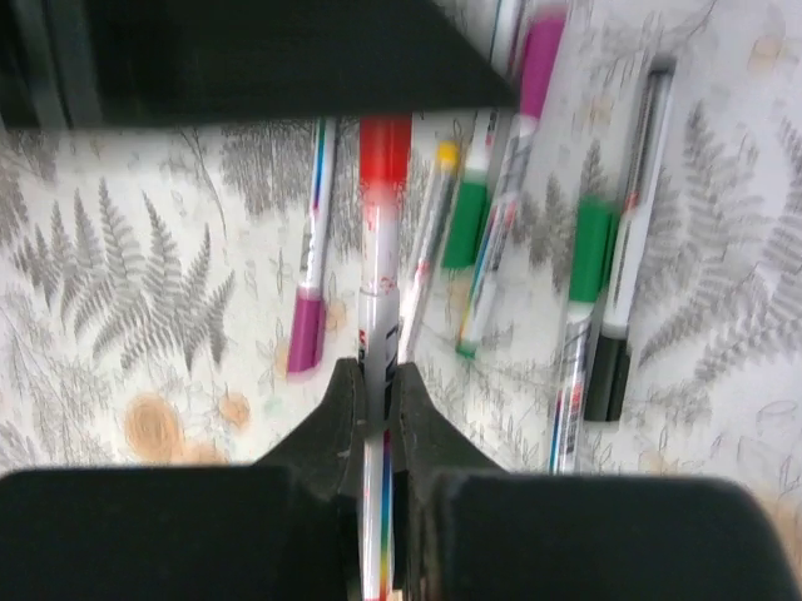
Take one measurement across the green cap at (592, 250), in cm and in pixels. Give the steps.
Physical size ≈ 3.9 cm
Edges: (587, 301), (599, 199)
Apparent size = sqrt((599 - 587)^2 + (301 - 199)^2) = 103 px
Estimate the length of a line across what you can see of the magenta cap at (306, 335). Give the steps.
Physical size ≈ 3.7 cm
Edges: (302, 370), (313, 292)
Apparent size = sqrt((313 - 302)^2 + (370 - 292)^2) = 79 px
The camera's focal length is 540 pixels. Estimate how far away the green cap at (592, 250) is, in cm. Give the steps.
Depth = focal length * physical size / apparent size = 540 * 3.9 / 103 = 20.4 cm
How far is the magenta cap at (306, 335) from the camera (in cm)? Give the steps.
Depth = focal length * physical size / apparent size = 540 * 3.7 / 79 = 25.3 cm
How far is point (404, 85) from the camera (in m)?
0.102
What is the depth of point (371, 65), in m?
0.100
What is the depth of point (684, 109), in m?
0.202
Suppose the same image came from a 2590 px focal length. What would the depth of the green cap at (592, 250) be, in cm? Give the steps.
Depth = focal length * physical size / apparent size = 2590 * 3.9 / 103 = 98.1 cm
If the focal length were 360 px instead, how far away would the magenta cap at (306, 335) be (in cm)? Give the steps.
Depth = focal length * physical size / apparent size = 360 * 3.7 / 79 = 16.9 cm
